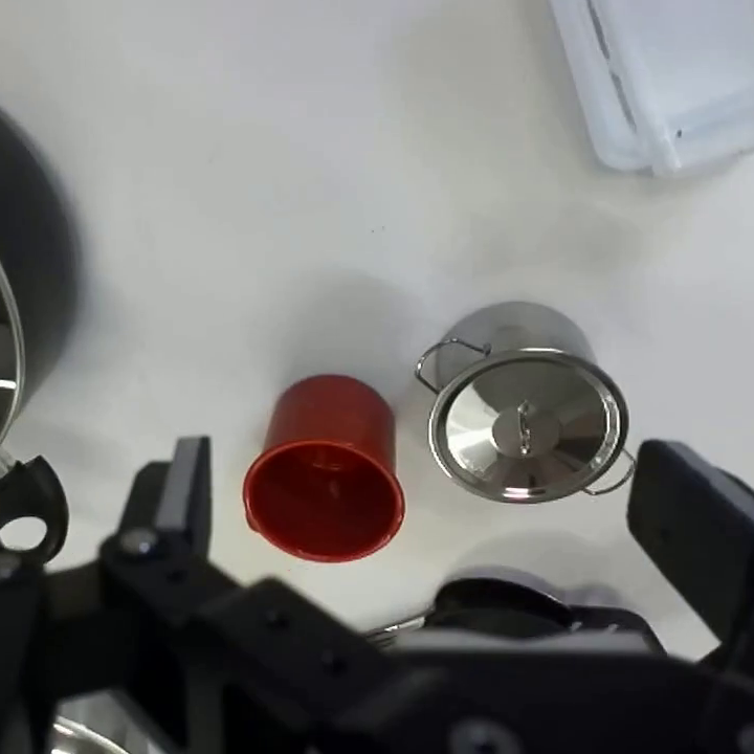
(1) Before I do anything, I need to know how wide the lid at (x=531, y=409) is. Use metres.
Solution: 0.098 m or so.
